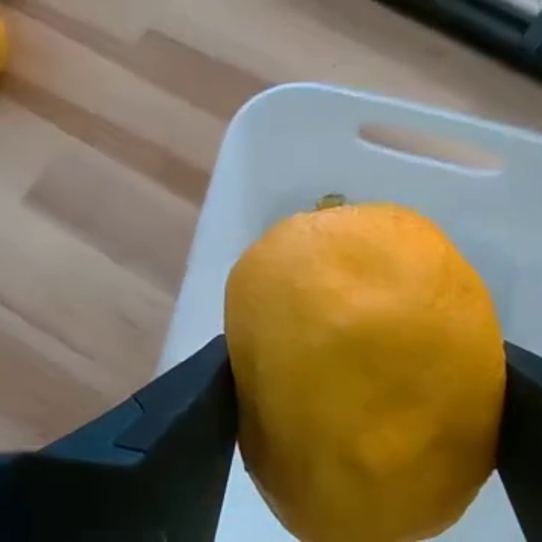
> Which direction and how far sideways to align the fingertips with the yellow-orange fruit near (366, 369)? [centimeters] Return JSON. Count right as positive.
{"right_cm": -0.3}
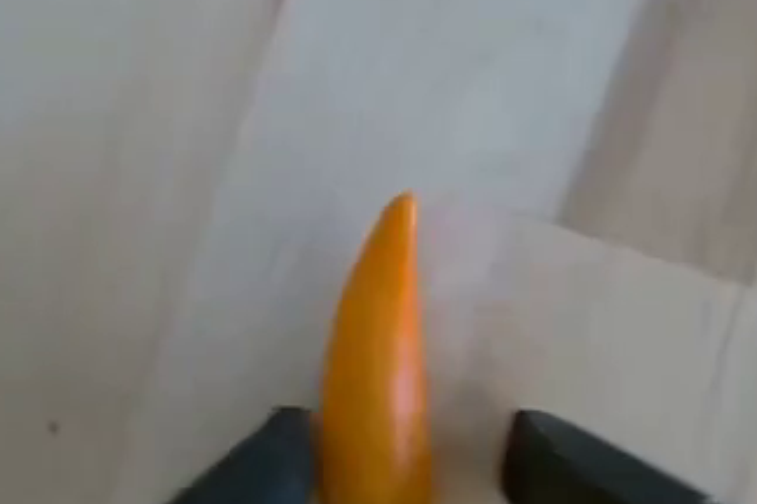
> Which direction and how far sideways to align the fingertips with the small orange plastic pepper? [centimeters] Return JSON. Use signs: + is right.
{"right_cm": -0.8}
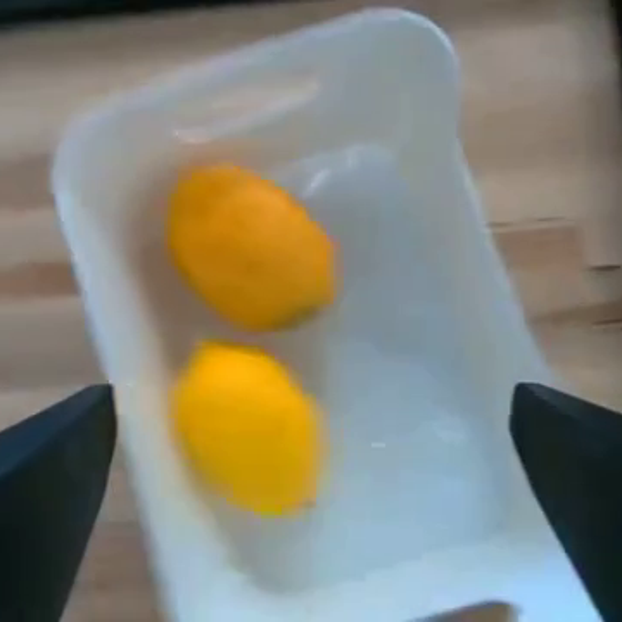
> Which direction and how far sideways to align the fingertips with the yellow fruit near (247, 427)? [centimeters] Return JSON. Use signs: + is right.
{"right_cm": -1.9}
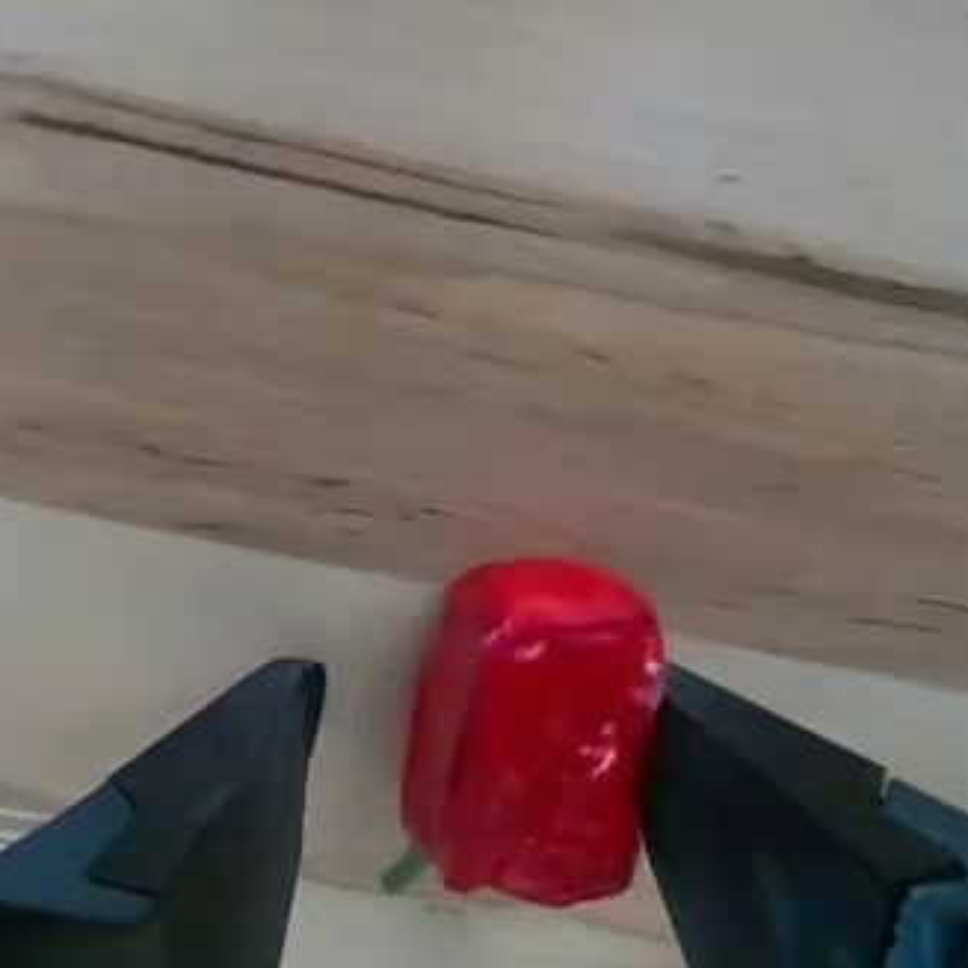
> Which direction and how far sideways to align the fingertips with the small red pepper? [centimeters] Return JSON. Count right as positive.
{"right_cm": 0.3}
